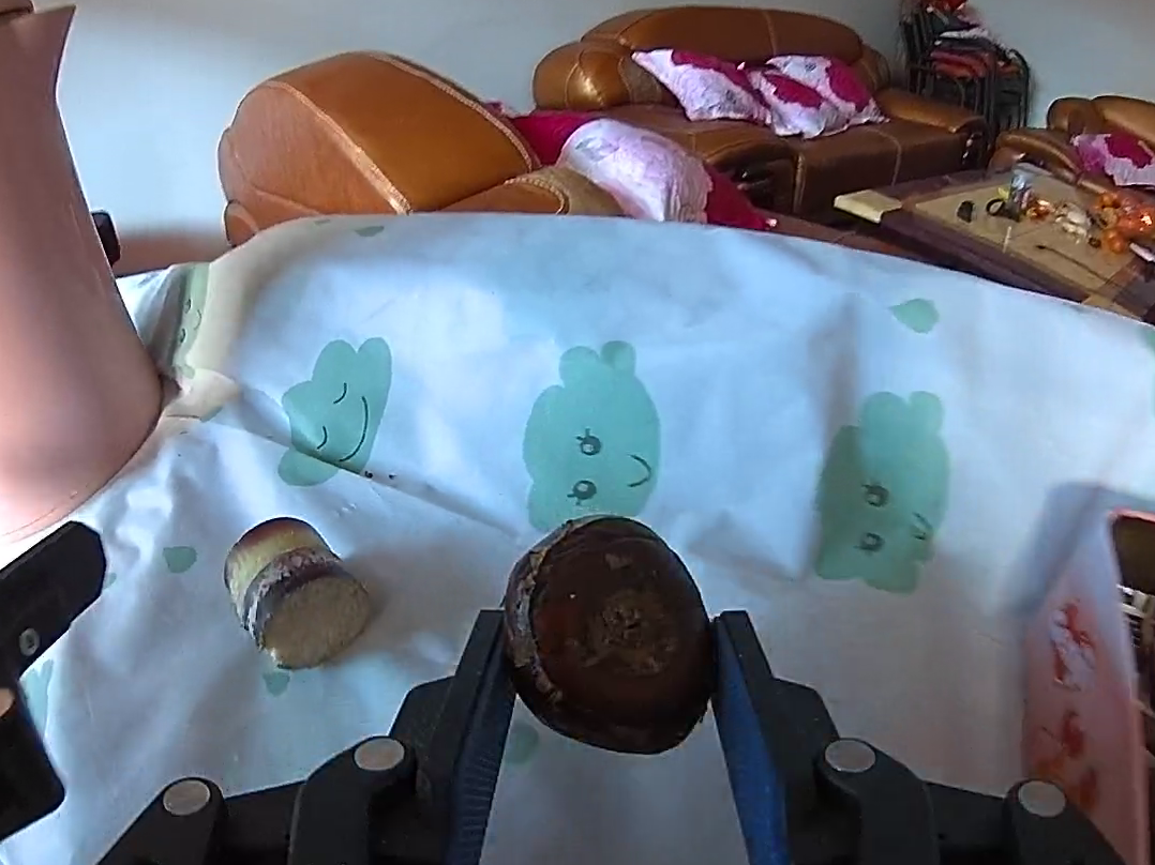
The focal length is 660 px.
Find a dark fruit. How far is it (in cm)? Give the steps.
Position in the image: (609, 642)
Edge pixels: (591, 517), (622, 751)
Size in the image = √((622 − 591)² + (751 − 517)²) = 236 px
Physical size ≈ 4.0 cm
Depth = focal length × physical size ÷ size in the image = 660 × 4.0 ÷ 236 = 11.2 cm
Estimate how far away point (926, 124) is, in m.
2.613
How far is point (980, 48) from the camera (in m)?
2.700
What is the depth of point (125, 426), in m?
0.236
